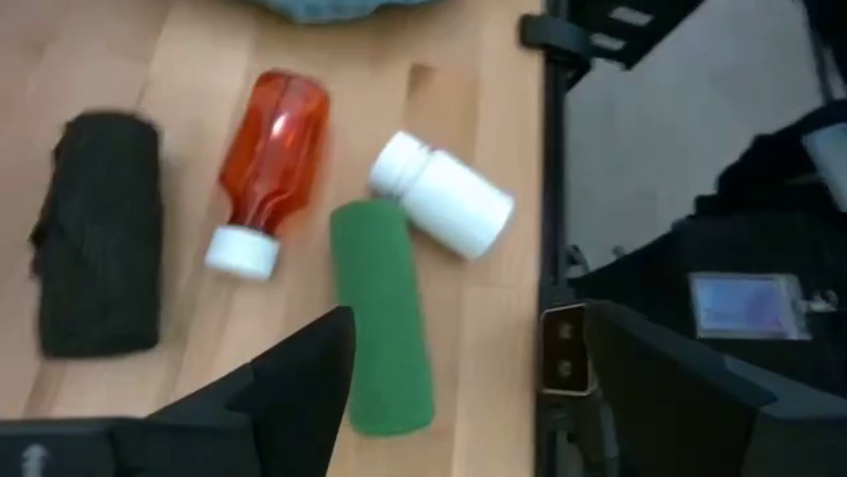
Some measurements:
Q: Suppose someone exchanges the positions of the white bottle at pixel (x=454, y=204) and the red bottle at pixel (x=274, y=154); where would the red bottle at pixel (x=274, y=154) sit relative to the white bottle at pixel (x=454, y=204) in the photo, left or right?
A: Right
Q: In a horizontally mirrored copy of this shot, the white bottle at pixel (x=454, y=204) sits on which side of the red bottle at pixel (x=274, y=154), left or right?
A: Left
